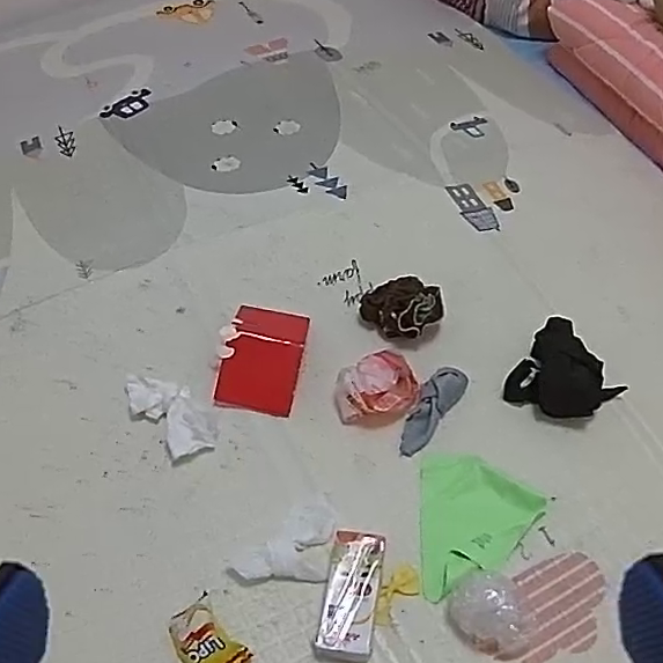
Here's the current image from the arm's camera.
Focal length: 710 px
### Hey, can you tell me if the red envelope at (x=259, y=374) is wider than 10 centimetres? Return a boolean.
False

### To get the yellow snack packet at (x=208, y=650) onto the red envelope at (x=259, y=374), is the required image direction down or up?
Up.

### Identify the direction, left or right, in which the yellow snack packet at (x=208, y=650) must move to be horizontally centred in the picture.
Right.

